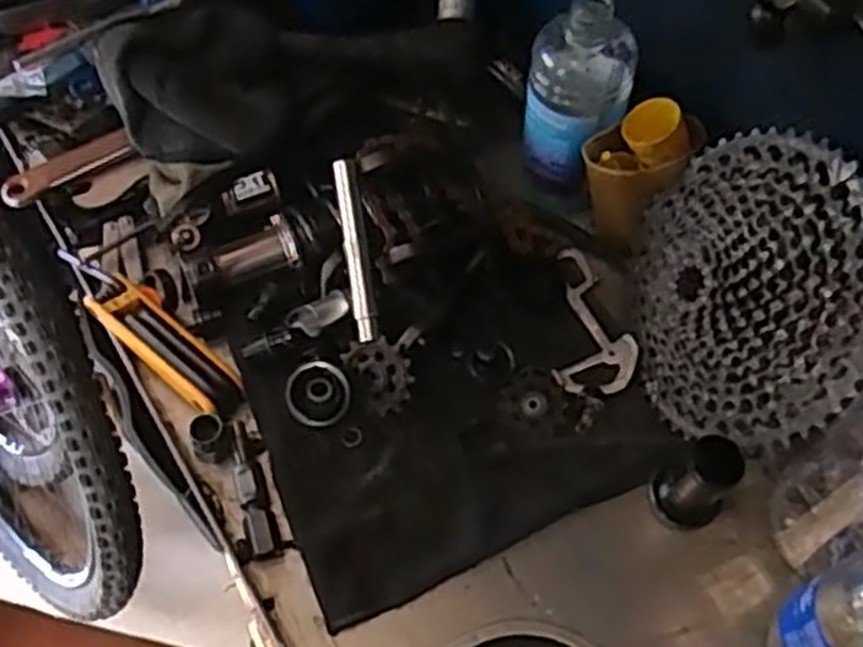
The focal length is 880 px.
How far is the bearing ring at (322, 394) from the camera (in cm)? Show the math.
Edges: (318, 359), (318, 430)
True size ≈ 4.9 cm
Size in the image = 430 - 359 = 71 px
Depth = focal length * true size / size in the image = 880 * 4.9 / 71 = 60.7 cm
